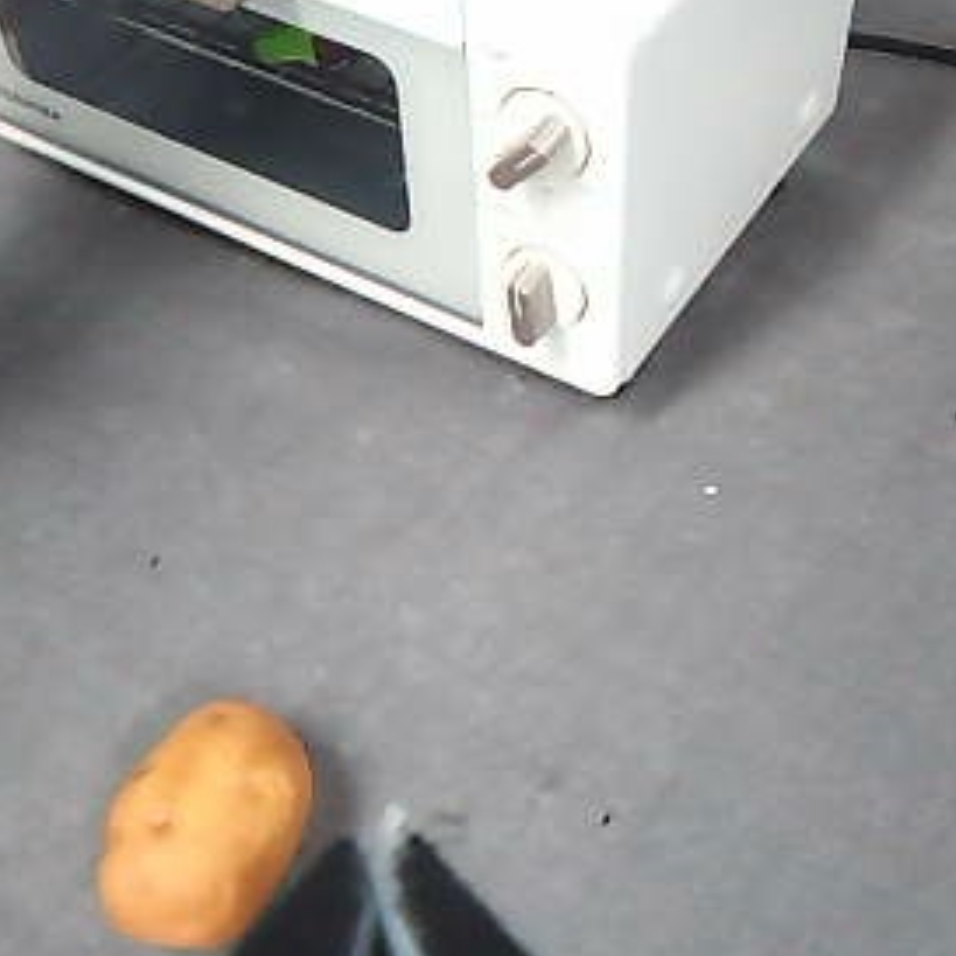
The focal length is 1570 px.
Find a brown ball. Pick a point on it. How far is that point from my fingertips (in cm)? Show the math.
Where the fingertips would meet: pixel (383, 874), depth ≈ 13.4 cm
Brown ball: pixel (204, 821), depth ≈ 52.3 cm
Ahead = object depth − fingertip depth = 52.3 − 13.4 = 38.9 cm
Right of the fingertips ≈ -6.0 cm
Down from the fingertips ≈ 5.8 cm
Distance = √(ahead² + right² + down²) = √(38.9² + (-6.0)² + 5.8²) = 39.8 cm
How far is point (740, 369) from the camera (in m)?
0.682
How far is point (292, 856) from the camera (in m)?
0.568
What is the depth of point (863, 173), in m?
0.743
